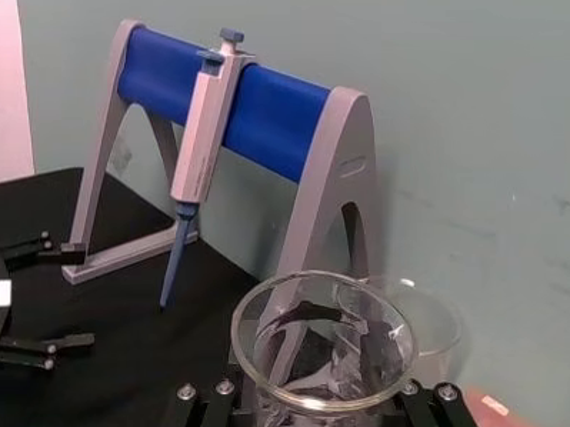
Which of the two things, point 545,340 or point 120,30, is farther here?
point 120,30

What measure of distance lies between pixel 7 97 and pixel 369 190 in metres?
0.863

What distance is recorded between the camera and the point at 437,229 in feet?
1.481

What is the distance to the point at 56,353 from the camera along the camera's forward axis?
37.2 cm

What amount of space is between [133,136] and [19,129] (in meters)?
0.416

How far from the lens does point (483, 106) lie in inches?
15.44

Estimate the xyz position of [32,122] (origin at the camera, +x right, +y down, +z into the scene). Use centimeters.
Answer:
(-48.7, -17.7, 107.0)

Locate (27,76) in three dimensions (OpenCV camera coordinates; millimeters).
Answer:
(-476, -254, 1021)

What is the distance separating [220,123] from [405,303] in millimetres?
202

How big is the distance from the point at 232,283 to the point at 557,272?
13.81 inches

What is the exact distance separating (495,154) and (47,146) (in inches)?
34.35

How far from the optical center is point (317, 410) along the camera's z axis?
0.443 feet

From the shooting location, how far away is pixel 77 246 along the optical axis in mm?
426

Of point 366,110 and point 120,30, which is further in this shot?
point 120,30

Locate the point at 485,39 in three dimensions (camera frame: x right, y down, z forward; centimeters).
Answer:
(13.8, -12.0, 37.7)

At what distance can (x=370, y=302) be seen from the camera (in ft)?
0.524

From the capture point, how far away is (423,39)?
0.412 m

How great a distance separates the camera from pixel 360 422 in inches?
5.54

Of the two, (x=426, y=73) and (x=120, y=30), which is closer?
(x=426, y=73)

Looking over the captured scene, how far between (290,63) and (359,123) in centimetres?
17.5

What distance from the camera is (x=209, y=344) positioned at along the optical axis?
542 mm

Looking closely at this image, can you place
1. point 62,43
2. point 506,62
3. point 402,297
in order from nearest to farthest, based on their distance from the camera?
1. point 506,62
2. point 402,297
3. point 62,43

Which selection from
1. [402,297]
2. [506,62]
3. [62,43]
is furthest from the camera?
[62,43]
